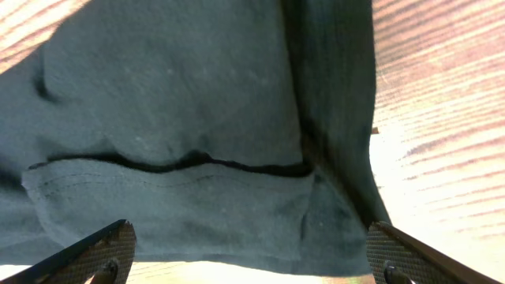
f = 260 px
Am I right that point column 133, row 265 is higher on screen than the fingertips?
no
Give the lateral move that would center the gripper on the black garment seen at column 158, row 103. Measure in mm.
left 48
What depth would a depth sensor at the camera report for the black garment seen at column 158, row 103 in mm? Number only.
134
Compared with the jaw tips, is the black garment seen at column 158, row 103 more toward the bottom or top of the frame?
top
